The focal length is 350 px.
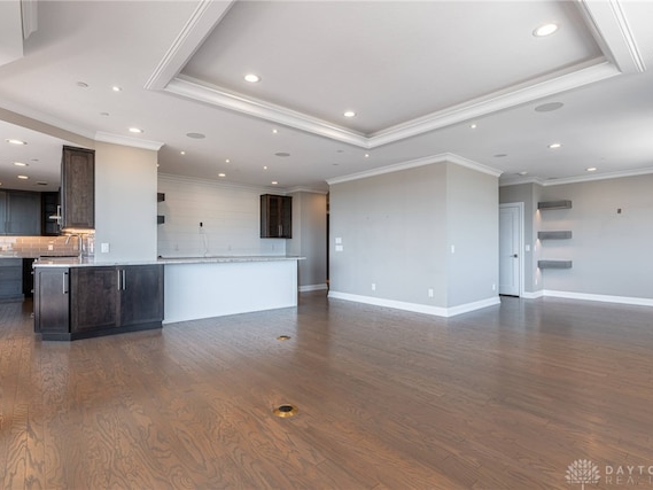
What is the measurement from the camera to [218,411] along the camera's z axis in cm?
252

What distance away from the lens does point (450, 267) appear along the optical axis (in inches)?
232

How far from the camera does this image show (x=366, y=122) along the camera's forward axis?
4606 millimetres

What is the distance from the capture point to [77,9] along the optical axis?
2296 millimetres

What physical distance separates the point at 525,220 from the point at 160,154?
7.72 m

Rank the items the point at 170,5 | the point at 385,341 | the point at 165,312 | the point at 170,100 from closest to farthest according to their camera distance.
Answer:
the point at 170,5 < the point at 170,100 < the point at 385,341 < the point at 165,312

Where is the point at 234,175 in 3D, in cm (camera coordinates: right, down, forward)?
(-196, -149, 749)

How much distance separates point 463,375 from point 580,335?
253 cm

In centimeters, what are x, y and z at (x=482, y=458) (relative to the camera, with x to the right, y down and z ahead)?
(88, 120, 198)

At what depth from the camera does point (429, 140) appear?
4967 millimetres

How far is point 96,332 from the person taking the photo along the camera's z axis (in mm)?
4495

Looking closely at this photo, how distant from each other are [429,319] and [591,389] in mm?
2750

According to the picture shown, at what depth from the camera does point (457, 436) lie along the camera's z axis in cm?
221

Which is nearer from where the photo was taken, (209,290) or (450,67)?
(450,67)

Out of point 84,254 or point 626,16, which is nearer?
point 626,16

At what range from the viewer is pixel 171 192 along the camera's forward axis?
25.2ft

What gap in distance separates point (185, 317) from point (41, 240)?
18.7 feet

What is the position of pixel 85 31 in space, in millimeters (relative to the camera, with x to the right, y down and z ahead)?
(-1732, -1534, 2521)

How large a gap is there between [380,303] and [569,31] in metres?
5.10

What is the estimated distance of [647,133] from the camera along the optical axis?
4.78 meters

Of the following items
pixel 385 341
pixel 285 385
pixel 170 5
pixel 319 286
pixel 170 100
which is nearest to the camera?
pixel 170 5

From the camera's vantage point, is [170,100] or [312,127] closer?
[170,100]

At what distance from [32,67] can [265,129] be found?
2.26 metres
